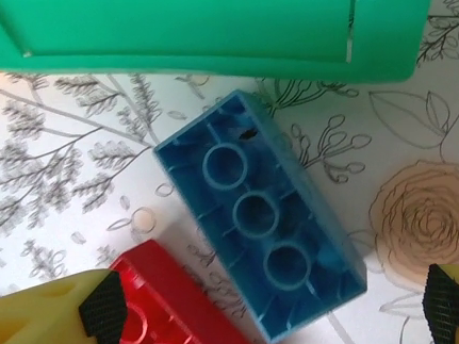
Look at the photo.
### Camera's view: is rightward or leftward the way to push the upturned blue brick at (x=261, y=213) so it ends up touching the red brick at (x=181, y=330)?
Leftward

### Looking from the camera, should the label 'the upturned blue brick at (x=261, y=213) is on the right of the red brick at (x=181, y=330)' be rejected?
No

